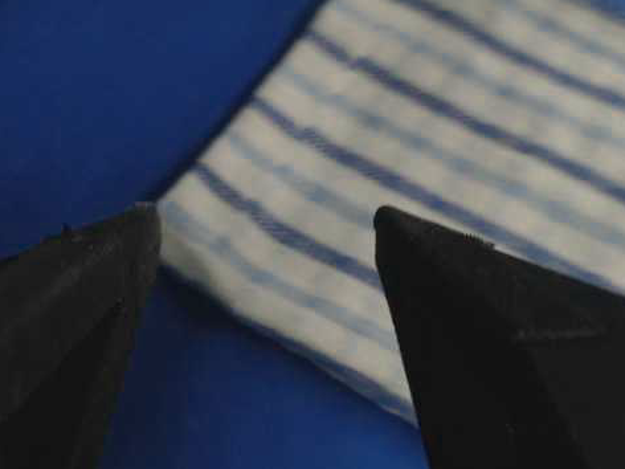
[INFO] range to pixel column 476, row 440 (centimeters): 13
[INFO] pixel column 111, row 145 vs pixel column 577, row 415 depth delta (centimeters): 12
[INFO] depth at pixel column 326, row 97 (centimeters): 22
